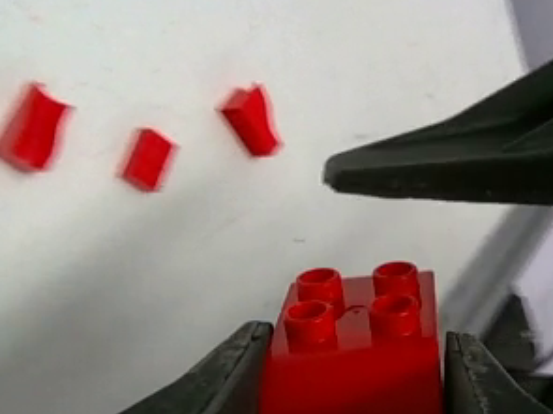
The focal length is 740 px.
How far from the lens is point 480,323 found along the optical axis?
0.55m

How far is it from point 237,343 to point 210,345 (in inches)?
9.42

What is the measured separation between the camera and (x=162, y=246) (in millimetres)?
349

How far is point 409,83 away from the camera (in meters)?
0.49

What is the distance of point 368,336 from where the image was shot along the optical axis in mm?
137

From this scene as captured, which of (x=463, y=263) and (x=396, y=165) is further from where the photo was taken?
(x=463, y=263)

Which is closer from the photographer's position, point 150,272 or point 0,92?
point 0,92

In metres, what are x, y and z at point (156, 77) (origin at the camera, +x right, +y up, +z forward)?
(-0.053, 0.058, 0.349)

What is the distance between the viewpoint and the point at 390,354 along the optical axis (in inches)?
5.10

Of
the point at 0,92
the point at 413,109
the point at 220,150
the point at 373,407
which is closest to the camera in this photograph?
the point at 373,407

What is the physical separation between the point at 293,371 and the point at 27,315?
20.0 cm

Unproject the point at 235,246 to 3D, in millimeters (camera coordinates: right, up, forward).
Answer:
(-20, -20, 380)

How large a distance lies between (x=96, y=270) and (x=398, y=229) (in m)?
0.22

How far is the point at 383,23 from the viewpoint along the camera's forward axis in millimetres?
471

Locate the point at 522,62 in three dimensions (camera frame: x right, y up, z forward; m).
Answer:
(0.207, 0.122, 0.607)

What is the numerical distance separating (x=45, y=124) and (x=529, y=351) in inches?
17.82

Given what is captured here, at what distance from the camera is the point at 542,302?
0.63 metres

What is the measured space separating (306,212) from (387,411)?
295mm

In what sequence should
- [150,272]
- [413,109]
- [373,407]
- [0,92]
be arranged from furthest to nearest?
[413,109] > [150,272] > [0,92] > [373,407]

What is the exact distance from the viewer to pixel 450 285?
1.720 ft

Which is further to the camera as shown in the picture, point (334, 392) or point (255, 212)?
point (255, 212)

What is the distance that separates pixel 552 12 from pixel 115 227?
1.535 feet

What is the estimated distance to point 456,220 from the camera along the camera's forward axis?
1.744 feet
